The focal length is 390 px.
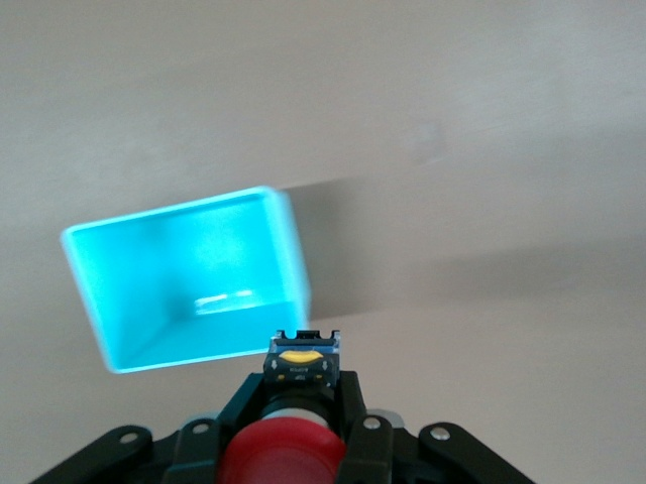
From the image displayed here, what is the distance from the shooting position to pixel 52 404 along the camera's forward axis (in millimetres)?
374

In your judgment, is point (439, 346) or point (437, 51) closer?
point (437, 51)

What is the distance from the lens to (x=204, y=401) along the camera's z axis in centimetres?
35.7

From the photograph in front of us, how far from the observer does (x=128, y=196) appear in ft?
1.045

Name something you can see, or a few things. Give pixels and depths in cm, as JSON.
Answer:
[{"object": "cyan box", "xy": [151, 292], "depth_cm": 33.1}, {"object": "red button", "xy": [281, 456], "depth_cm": 10.4}]

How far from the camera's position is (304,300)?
1.050ft

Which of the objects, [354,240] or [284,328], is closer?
[284,328]

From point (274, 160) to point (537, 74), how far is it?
0.198 m

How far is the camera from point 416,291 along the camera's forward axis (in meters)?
0.314

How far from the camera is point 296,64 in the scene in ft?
0.931

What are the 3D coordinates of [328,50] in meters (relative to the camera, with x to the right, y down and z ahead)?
(0.002, -0.141, 0.280)

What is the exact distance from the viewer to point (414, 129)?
286mm

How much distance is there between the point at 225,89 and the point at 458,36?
0.563 ft

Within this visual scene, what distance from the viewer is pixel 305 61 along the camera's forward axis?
283 millimetres

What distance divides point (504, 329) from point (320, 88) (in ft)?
0.778

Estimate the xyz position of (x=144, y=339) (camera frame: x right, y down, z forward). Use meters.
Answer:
(-0.143, 0.074, 0.308)

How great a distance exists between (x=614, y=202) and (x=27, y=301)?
49.3cm
